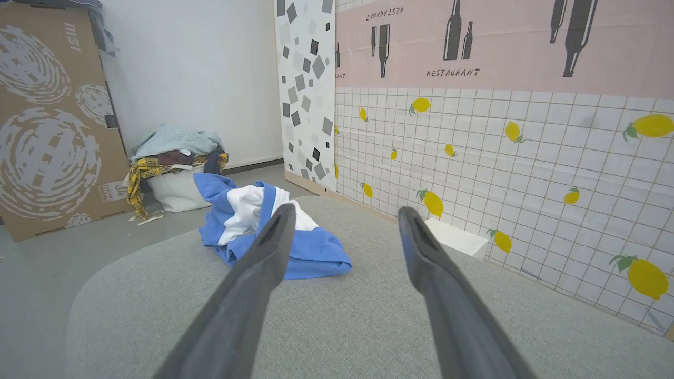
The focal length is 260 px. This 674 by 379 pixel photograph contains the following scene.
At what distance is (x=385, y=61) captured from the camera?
100.6 centimetres

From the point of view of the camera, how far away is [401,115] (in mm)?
1015

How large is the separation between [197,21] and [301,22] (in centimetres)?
72.1

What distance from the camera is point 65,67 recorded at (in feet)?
3.595

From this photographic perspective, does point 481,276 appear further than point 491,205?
No

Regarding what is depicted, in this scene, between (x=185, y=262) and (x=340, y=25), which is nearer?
(x=185, y=262)

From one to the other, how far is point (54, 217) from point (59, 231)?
0.098m

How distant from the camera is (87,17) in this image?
43.46 inches

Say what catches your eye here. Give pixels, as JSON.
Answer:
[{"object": "garment", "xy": [259, 224]}]

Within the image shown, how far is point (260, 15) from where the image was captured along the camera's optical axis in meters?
1.746

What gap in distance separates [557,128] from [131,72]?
6.394ft

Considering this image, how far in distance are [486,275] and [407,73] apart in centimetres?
79.2

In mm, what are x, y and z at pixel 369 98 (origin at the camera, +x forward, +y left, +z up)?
(1107, -147, 383)

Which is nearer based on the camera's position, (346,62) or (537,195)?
(537,195)

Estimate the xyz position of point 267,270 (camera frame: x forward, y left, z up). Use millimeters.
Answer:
(82, 21, -26)

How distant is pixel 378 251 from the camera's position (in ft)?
1.419

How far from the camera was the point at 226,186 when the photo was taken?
1.396 ft

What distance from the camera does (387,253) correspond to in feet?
1.392
